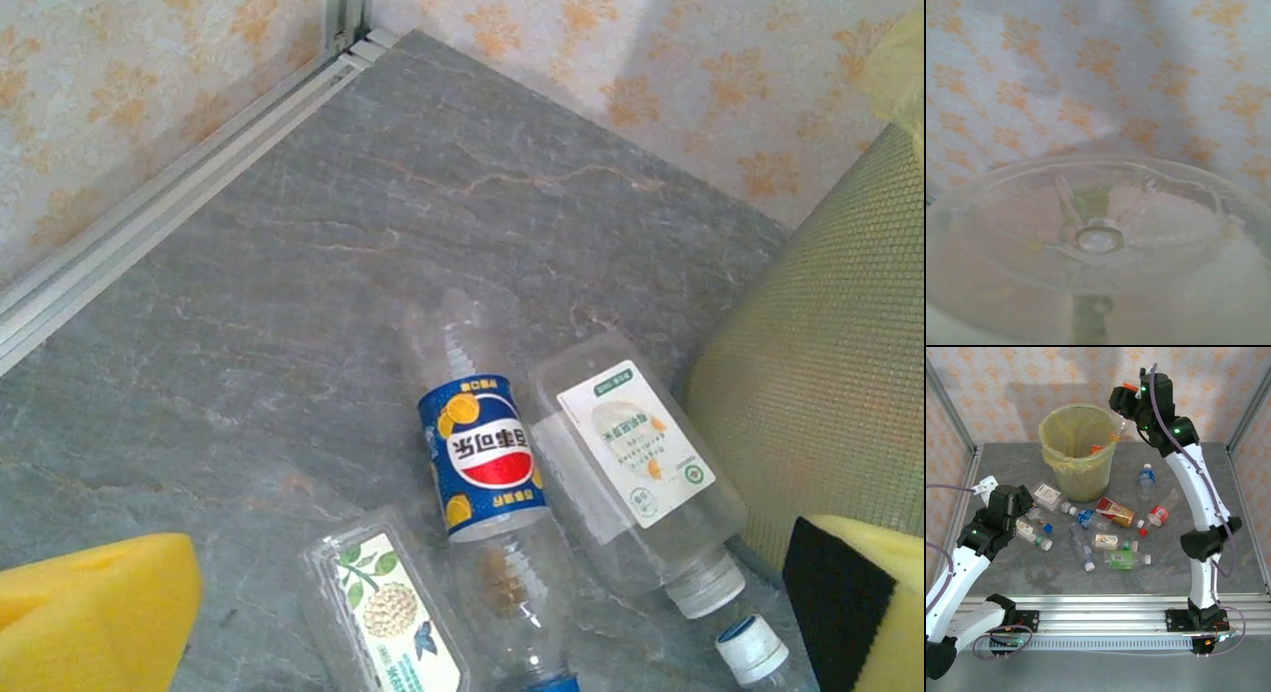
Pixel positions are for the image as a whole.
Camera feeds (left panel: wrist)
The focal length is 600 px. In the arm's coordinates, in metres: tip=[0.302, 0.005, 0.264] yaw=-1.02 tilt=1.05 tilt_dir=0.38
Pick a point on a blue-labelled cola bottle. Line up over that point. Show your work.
Blue-labelled cola bottle: at (482, 463)
Spot straight below the gripper: (365, 654)
Error right in the image ≈ 0.051 m
Error up in the image ≈ 0.088 m
Image right, in the arm's axes = (cos(yaw), sin(yaw)) = (cos(-1.02), sin(-1.02)) = (0.523, -0.852)
Image up, in the arm's axes = (-sin(yaw), cos(yaw)) = (0.852, 0.523)
Move = error right × image right + error up × image up = 0.051 × (0.523, -0.852) + 0.088 × (0.852, 0.523) = (0.102, 0.003) m
Target = tip + move = (0.302, 0.005) + (0.102, 0.003) = (0.404, 0.008) m
Length of the move = √(0.102² + 0.003²) = 0.102 m
Lined up to begin with (within 0.02 m)? 0.102 ≥ 0.02, so no
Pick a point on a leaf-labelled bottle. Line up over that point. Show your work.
Leaf-labelled bottle: at (383, 610)
Spot straight below the gripper: (365, 654)
Error right in the image ≈ 0.006 m
Error up in the image ≈ 0.017 m
Image right, in the arm's axes = (cos(yaw), sin(yaw)) = (cos(-1.02), sin(-1.02)) = (0.523, -0.852)
Image up, in the arm's axes = (-sin(yaw), cos(yaw)) = (0.852, 0.523)
Move = error right × image right + error up × image up = 0.006 × (0.523, -0.852) + 0.017 × (0.852, 0.523) = (0.018, 0.004) m
Target = tip + move = (0.302, 0.005) + (0.018, 0.004) = (0.320, 0.009) m
Length of the move = √(0.018² + 0.004²) = 0.018 m
Lined up to begin with (within 0.02 m)? 0.018 < 0.02, so yes
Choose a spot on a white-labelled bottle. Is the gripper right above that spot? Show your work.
White-labelled bottle: at (633, 448)
Spot straight below the gripper: (365, 654)
Error right in the image ≈ 0.142 m
Error up in the image ≈ 0.107 m
Image right, in the arm's axes = (cos(yaw), sin(yaw)) = (cos(-1.02), sin(-1.02)) = (0.523, -0.852)
Image up, in the arm's axes = (-sin(yaw), cos(yaw)) = (0.852, 0.523)
Move = error right × image right + error up × image up = 0.142 × (0.523, -0.852) + 0.107 × (0.852, 0.523) = (0.165, -0.065) m
Target = tip + move = (0.302, 0.005) + (0.165, -0.065) = (0.467, -0.060) m
Length of the move = √(0.165² + (-0.065)²) = 0.177 m
Lined up (within 0.02 m)? 0.177 ≥ 0.02, so no
